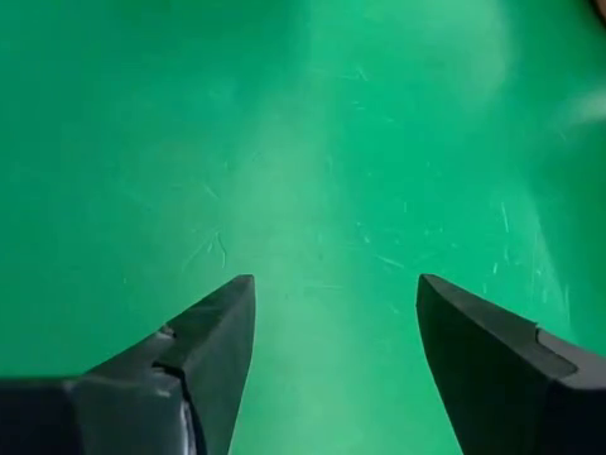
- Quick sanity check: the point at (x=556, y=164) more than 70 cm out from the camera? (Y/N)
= N.
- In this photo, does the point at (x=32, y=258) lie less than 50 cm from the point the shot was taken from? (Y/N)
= Y.
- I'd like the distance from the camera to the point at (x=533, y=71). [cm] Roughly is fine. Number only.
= 35
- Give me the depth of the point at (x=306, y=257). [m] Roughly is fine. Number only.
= 0.25
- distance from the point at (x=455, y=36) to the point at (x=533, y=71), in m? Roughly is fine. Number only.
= 0.08
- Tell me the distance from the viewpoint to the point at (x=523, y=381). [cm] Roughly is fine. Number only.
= 7
